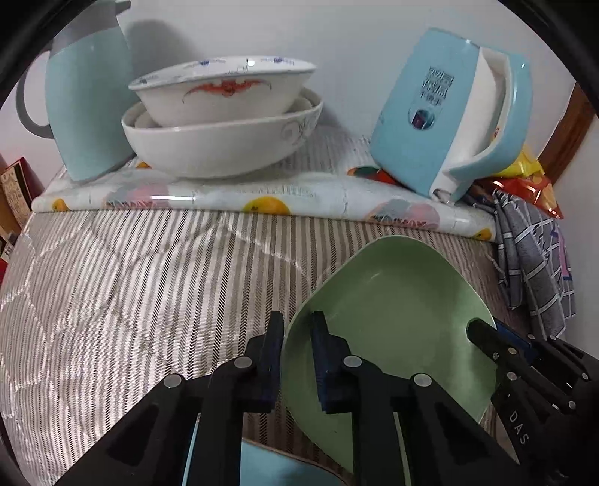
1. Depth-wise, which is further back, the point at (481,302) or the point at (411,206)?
The point at (411,206).
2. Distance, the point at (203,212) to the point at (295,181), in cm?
8.4 cm.
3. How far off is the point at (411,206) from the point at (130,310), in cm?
24.7 cm.
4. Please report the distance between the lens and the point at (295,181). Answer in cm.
19.0 cm.
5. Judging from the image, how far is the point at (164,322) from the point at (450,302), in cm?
20.7 cm.
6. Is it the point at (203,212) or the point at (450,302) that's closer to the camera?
The point at (450,302).
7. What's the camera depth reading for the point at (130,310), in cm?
13.3 cm.
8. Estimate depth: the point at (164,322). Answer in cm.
13.5 cm.
